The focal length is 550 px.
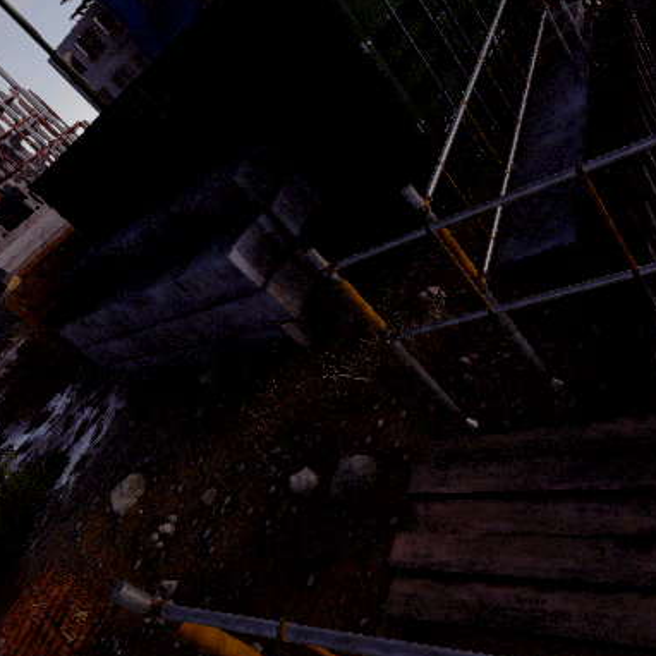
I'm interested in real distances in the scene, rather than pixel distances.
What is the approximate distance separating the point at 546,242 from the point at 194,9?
4672 centimetres

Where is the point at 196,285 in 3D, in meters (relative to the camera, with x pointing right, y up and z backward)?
(-1.14, 0.40, -5.02)

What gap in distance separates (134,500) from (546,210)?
4256 mm

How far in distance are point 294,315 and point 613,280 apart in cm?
299

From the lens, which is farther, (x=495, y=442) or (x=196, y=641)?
(x=495, y=442)

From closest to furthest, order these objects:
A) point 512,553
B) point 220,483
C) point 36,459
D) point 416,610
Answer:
point 512,553
point 416,610
point 220,483
point 36,459

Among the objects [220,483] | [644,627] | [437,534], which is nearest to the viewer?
[644,627]

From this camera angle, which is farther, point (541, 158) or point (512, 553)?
point (541, 158)

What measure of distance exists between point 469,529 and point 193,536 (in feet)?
7.78

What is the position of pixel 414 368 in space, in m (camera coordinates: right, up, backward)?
(0.47, -0.20, -2.87)

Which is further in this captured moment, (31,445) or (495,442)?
(31,445)

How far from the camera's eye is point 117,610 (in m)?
4.29

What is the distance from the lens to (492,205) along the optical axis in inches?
76.8

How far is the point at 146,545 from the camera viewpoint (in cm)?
460

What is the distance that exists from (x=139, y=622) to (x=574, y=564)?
304 centimetres

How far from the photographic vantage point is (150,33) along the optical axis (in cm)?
4498

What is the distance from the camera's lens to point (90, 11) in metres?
47.5

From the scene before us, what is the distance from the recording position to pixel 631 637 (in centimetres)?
193

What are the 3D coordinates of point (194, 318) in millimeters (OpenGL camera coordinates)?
(-1245, 113, -5429)

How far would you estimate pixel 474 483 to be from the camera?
279cm

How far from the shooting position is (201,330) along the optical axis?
557 centimetres

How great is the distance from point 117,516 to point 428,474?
10.7ft

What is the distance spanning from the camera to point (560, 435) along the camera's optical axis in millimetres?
2659
